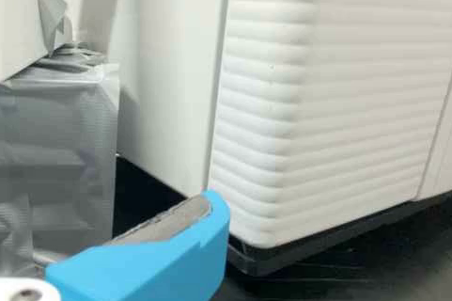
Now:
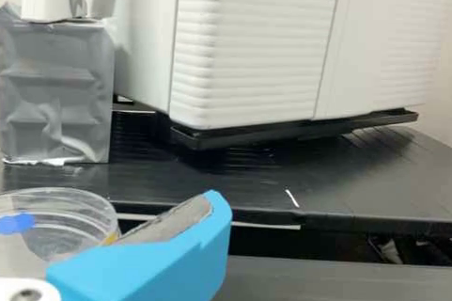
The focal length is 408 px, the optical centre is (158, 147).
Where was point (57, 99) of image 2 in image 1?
[24, 195]
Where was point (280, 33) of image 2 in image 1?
[391, 86]
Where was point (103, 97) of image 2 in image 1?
[100, 189]
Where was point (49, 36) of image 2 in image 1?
[5, 99]
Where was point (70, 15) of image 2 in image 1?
[42, 53]
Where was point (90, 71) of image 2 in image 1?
[77, 153]
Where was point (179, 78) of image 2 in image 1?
[227, 163]
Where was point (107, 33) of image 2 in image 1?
[104, 91]
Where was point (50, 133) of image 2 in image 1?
[14, 246]
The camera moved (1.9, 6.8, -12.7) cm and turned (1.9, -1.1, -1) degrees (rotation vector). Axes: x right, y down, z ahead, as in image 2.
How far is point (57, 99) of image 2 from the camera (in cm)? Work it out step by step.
Match in image 1: (24, 195)
Lens distortion: small
With the camera's turn undone = (24, 195) rotated by (-1.9, 1.1, 1) degrees = (31, 206)
Parallax in y = 206 - 99 = 107 px
Pixels from centre = 206 - 147 = 59 px
Depth = (focal length * move down - pixels from centre * move ahead) / parallax = (408 * 6.8 - 59 * (-12.7)) / 107 = (2774.4 - (-749.3)) / 107 = 3523.7 / 107 = 32.9 cm
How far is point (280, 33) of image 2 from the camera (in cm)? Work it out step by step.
Match in image 1: (391, 86)
Lens distortion: small
With the camera's turn undone = (391, 86) rotated by (-1.9, 1.1, 1) degrees = (401, 103)
Parallax in x = 401 - 280 = 121 px
Pixels from centre = 401 - 158 = 243 px
Depth = (focal length * move right - pixels from centre * move ahead) / parallax = (408 * 1.9 - 243 * (-12.7)) / 121 = (775.2 - (-3086.1)) / 121 = 3861.3 / 121 = 31.9 cm
